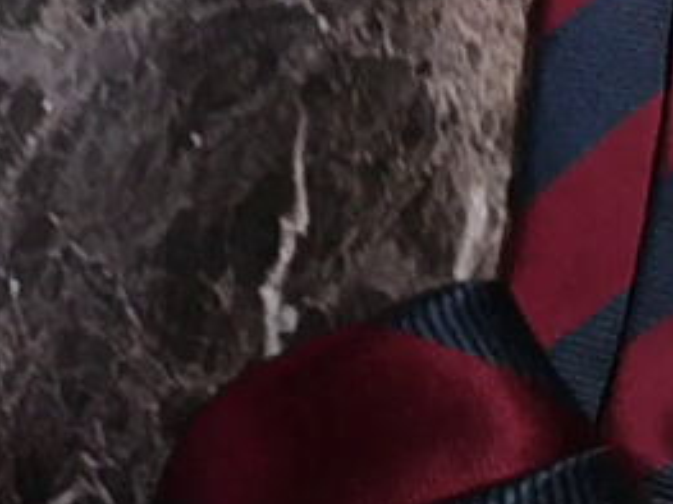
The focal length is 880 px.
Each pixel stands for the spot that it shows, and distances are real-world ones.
<question>Calculate the distance from point (441,159) to point (602,203). No need to be exact.</question>
<answer>~0.03 m</answer>
<question>From where this photo was taken, how far away is point (467,198)? No need to be exact.</question>
<answer>~0.15 m</answer>
<question>Is point (602,203) nearer than 0.093 m to the camera or not? Answer yes or no.</question>
<answer>no</answer>
<question>So which is further, point (152,436) or point (592,203)?</question>
<answer>point (152,436)</answer>
